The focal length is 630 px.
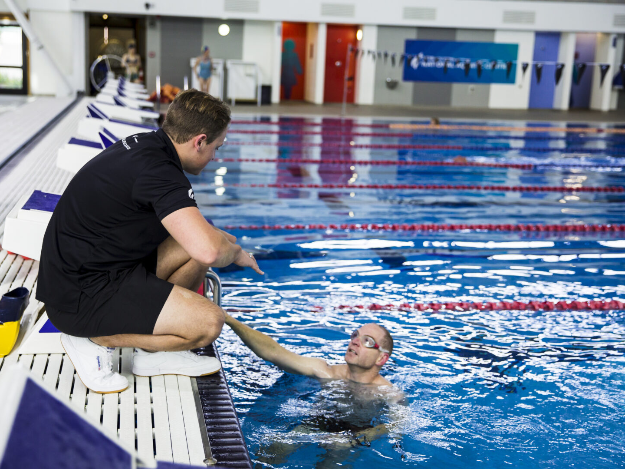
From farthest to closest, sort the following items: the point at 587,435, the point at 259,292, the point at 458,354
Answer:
the point at 259,292, the point at 458,354, the point at 587,435

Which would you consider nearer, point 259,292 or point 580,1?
point 259,292

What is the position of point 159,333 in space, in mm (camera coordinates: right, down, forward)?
(-534, 345, 2219)

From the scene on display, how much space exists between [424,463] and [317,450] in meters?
0.49

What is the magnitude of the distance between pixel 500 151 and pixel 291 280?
7.92m

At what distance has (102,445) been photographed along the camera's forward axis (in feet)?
2.99

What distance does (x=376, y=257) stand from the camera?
5.32 m

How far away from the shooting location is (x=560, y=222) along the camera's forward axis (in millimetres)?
6600

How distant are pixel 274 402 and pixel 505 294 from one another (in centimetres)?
221

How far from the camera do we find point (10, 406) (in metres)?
0.82

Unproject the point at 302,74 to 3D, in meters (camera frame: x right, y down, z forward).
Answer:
(-0.33, -5.40, 21.38)

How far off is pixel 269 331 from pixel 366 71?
16.7 m

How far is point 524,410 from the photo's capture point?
10.5ft

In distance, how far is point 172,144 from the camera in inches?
84.1

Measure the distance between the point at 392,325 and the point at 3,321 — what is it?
2346mm

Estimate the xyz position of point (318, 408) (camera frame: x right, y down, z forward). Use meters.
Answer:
(0.03, 0.82, 2.99)

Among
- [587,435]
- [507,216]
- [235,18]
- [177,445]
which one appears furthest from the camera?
[235,18]

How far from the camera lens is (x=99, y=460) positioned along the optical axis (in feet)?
2.94

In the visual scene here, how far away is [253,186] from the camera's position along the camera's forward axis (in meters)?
7.84

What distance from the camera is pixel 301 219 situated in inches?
255

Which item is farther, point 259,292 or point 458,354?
point 259,292

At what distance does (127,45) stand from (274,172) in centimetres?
1419
